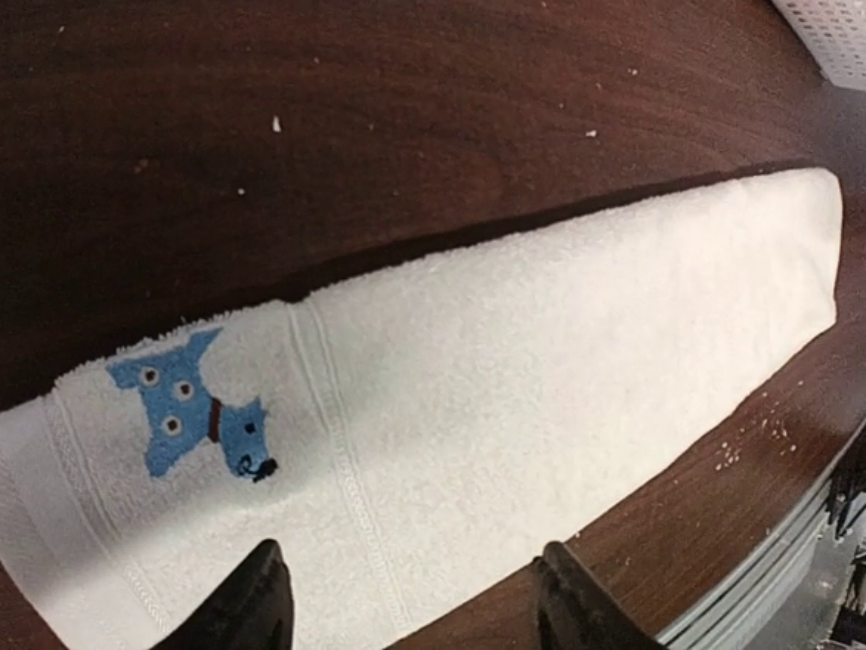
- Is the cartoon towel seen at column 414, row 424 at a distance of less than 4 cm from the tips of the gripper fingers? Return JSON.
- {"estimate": false}
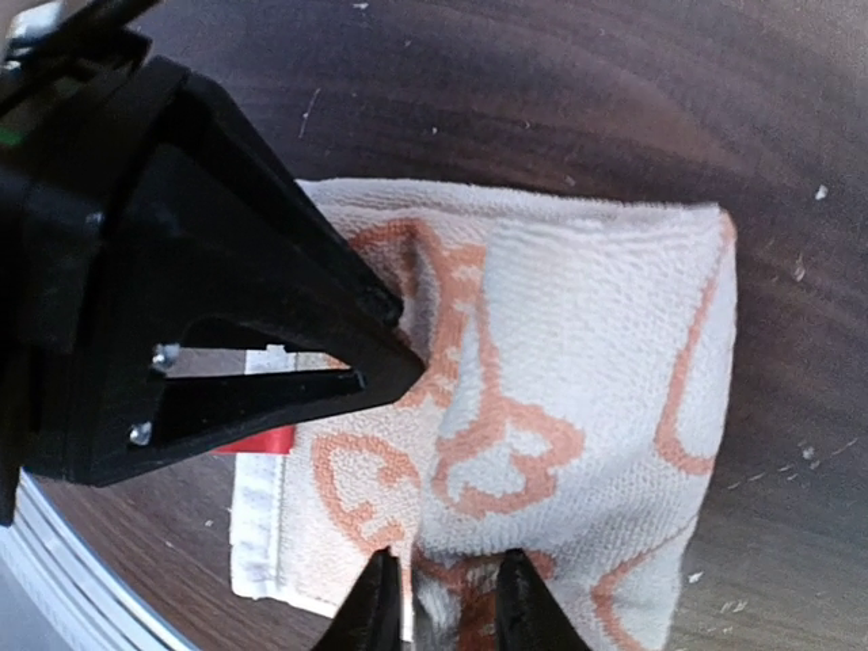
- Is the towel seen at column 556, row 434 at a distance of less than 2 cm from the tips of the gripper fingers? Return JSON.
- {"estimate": false}
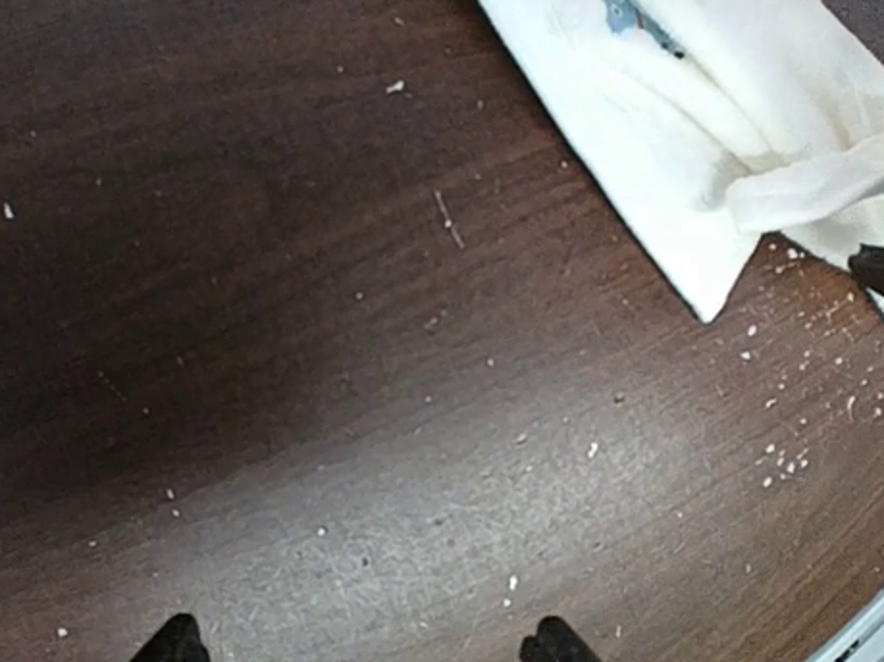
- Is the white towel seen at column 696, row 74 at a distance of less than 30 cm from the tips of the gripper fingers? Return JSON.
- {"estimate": true}
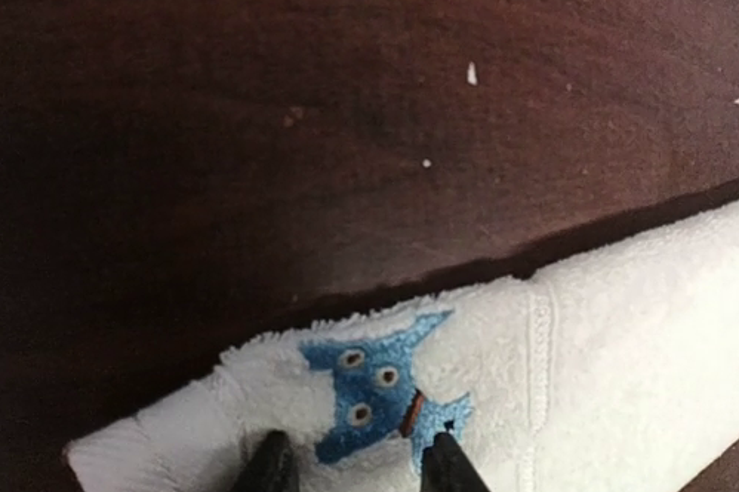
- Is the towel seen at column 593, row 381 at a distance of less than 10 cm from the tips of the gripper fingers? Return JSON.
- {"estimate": true}
